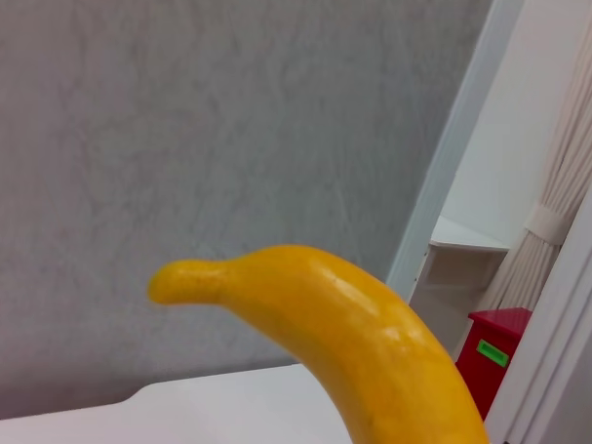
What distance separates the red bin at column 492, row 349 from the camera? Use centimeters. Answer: ~150.6 cm
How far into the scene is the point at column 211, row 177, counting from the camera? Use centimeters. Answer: ~60.4 cm
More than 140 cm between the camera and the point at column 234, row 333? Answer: no
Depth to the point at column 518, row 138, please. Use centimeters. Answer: ~192.6 cm
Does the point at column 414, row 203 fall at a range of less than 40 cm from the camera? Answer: no
